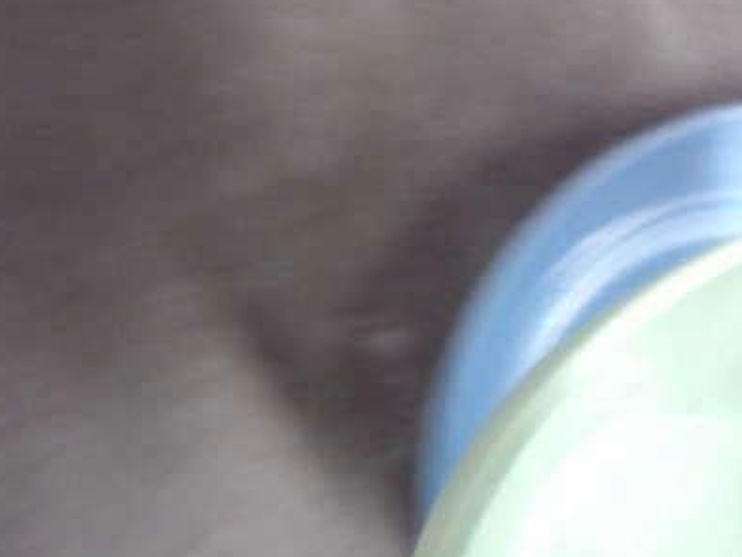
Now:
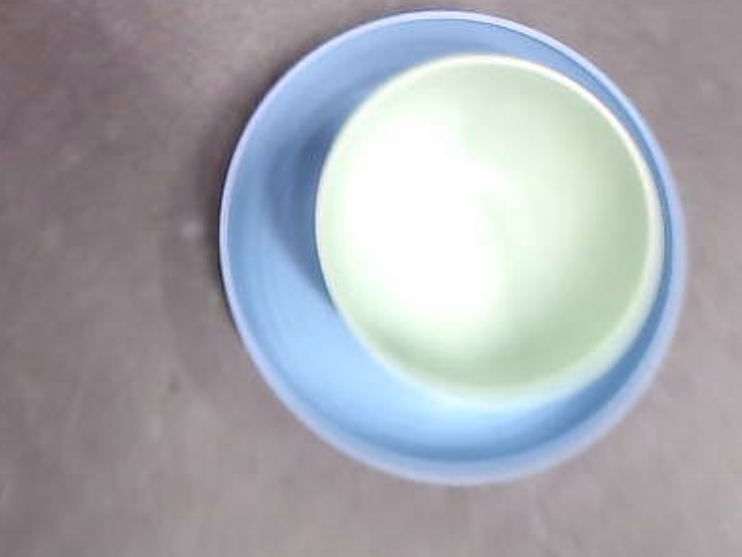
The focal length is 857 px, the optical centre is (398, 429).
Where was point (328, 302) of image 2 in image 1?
hidden
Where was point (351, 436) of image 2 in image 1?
out of view
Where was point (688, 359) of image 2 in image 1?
out of view
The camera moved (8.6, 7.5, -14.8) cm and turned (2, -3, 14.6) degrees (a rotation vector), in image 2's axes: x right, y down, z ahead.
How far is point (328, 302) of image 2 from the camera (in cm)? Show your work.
Same point in image 1: hidden, so can't triangulate
Estimated depth ≈ 38.0 cm
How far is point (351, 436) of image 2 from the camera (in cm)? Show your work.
Same point in image 1: out of view, so can't triangulate
Estimated depth ≈ 36.2 cm
